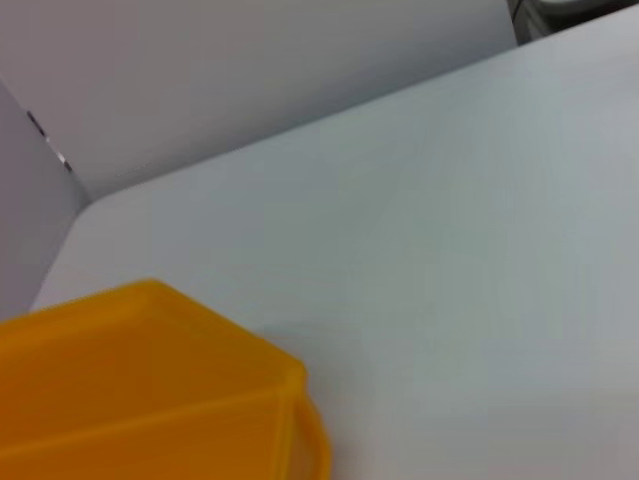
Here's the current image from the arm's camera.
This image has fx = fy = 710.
How much depth separates the point at <632, 253> from the point at <142, 23>, in cm? Format: JSON Answer: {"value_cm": 22.1}
From where this photo was taken, how far away is the point at <513, 200>, in cm? Format: JSON Answer: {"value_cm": 39.9}
Is the point at <508, 401> out past 10 cm from the camera? Format: JSON Answer: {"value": true}
From this vantage point, how far off is the point at <559, 35>, in cm? Format: JSON Answer: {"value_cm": 52.2}
